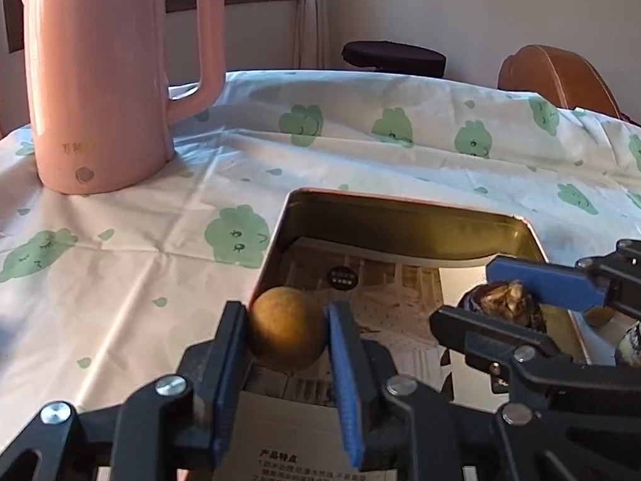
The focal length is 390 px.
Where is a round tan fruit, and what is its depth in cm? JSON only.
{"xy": [286, 331], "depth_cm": 10.6}
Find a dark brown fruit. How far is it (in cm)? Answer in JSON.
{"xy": [508, 302], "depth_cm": 12.8}
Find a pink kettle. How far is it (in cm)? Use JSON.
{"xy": [115, 63], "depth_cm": 27.2}
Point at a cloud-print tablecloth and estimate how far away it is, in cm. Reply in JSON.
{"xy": [97, 264], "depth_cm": 23.0}
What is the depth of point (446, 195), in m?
0.29
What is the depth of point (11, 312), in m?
0.19
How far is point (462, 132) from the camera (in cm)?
37.7
